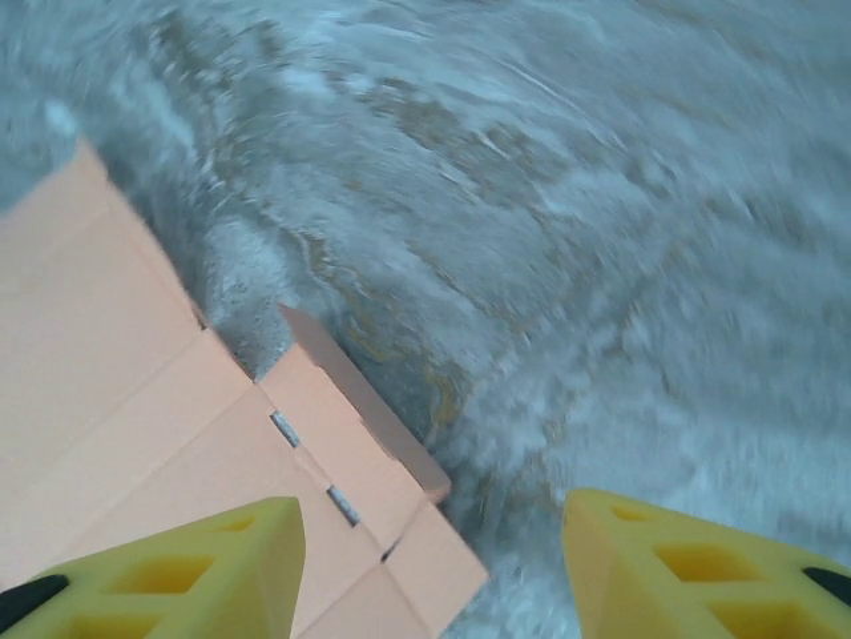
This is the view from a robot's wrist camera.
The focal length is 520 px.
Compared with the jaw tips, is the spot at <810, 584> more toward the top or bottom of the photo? Bottom.
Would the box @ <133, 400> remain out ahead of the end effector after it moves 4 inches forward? Yes.
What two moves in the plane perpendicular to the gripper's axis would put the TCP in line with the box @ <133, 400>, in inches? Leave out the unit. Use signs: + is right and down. -5.8, 2.9
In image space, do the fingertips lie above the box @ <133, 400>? No.
